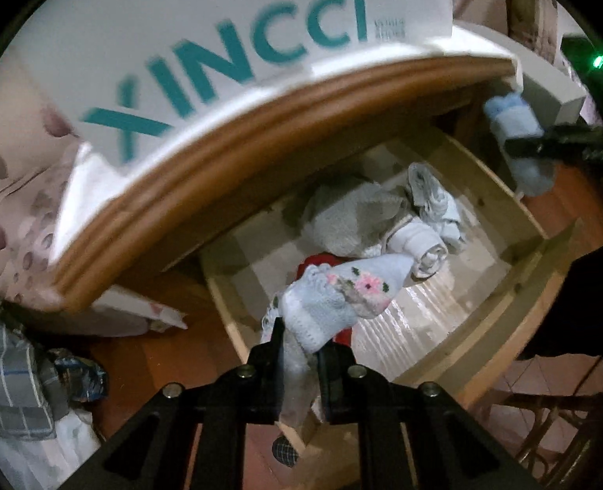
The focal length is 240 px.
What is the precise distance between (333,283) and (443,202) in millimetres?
209

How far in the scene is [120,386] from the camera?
528 millimetres

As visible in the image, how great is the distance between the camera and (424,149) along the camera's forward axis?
12.91 inches

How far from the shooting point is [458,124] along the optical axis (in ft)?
0.816

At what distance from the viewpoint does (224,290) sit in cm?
24.7

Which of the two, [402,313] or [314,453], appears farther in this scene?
[402,313]

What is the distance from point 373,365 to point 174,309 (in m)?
0.217

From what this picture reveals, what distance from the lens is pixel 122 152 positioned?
0.284ft

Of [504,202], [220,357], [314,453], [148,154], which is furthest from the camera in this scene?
[220,357]

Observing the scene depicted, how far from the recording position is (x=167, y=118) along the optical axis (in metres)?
0.090

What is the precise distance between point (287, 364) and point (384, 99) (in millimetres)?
139

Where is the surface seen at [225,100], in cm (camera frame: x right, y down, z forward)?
(-3.6, -7.0, 9.7)

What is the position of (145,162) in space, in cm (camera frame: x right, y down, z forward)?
(-7.5, -4.1, 9.4)

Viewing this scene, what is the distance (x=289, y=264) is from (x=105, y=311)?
0.448m

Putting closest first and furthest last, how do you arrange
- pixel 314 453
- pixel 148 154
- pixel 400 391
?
pixel 400 391 < pixel 148 154 < pixel 314 453

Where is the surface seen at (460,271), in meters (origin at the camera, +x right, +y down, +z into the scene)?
(0.195, 0.030, 0.249)

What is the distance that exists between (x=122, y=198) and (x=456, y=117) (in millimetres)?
366

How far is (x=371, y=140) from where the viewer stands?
0.177 metres

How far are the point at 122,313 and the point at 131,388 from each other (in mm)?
353

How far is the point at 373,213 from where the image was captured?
0.242 meters

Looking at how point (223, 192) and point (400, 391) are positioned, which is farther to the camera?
point (223, 192)

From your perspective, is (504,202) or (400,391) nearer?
(400,391)

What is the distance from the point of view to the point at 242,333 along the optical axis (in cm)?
21.2
